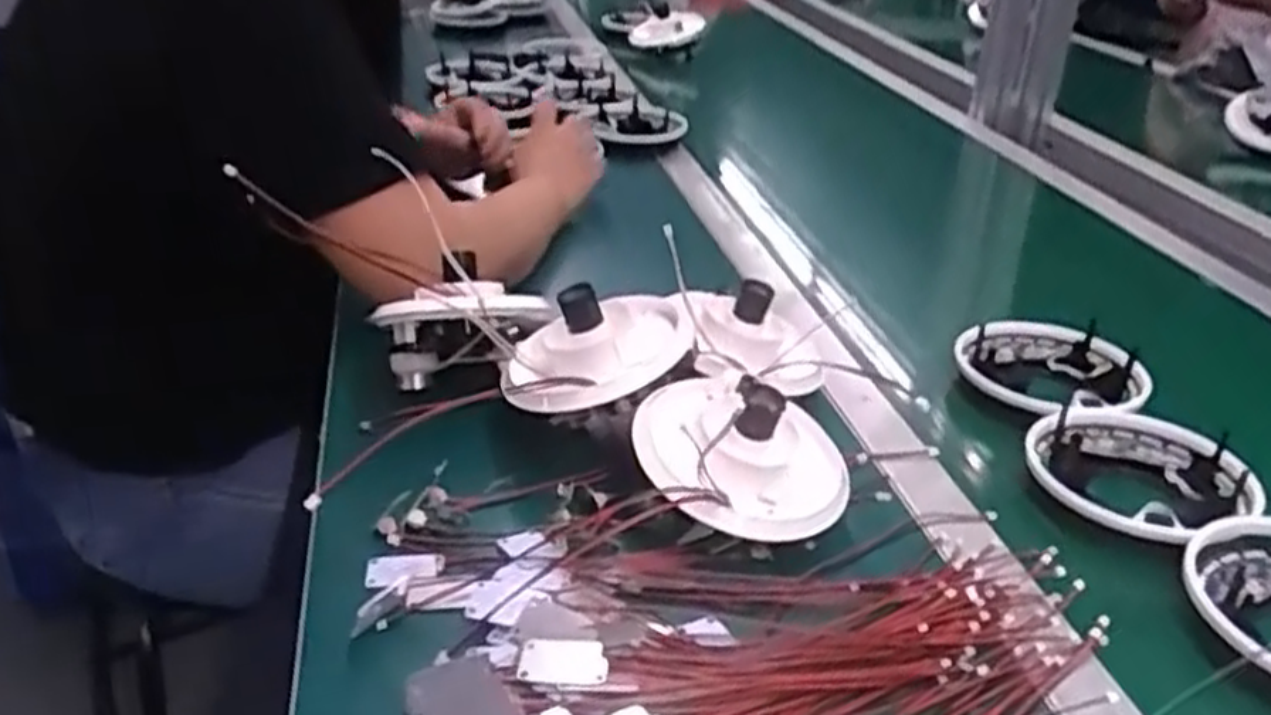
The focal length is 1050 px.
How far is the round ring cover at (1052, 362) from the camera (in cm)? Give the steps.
Edge pixels: (956, 363), (1151, 376)
Actual size ~ 14.3 cm
Size in the image = sqrt((1151 - 956)**2 + (376 - 363)**2) = 195 px
Distance = focal length * actual size / size in the image = 1050 * 14.3 / 195 = 77.0 cm
